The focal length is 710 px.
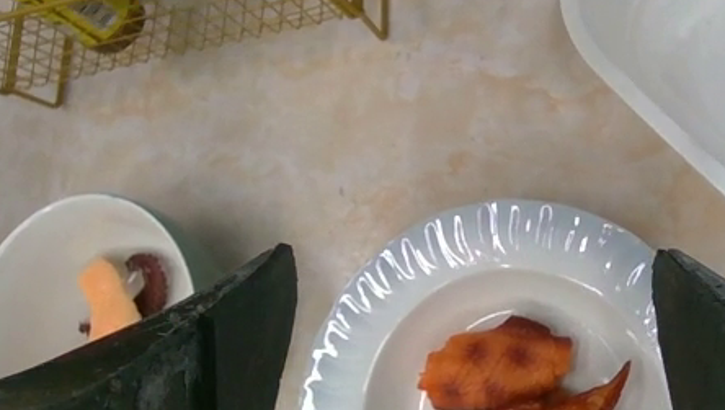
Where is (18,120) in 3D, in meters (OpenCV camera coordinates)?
(-0.242, -0.062, 0.552)

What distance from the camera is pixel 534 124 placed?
1.220ft

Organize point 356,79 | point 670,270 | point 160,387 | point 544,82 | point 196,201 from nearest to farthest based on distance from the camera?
1. point 160,387
2. point 670,270
3. point 544,82
4. point 356,79
5. point 196,201

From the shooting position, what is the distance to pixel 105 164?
506 millimetres

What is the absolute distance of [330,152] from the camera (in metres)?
0.428

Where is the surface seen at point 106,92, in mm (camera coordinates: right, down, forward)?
(-172, -78, 519)

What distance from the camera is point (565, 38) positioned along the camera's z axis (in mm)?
373

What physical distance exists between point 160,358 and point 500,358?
0.843 feet

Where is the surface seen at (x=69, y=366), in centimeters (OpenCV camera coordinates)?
(-3.5, 2.0, 9.5)

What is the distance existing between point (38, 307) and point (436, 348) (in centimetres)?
23.7

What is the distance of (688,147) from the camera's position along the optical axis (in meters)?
0.257

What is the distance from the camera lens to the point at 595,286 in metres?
0.309

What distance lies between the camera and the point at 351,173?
418 mm

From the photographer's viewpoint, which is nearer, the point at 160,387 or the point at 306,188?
the point at 160,387

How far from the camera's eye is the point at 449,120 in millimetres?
396

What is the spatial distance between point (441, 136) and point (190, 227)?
0.172 metres

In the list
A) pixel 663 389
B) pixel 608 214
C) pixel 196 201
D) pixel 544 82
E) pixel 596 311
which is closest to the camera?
pixel 663 389

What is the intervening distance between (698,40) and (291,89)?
242 mm

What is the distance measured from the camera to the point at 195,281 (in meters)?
0.364

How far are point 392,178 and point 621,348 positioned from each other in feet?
0.521

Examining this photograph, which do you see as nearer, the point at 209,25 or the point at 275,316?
the point at 275,316

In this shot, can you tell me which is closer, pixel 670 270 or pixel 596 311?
pixel 670 270

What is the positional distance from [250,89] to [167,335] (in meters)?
0.375
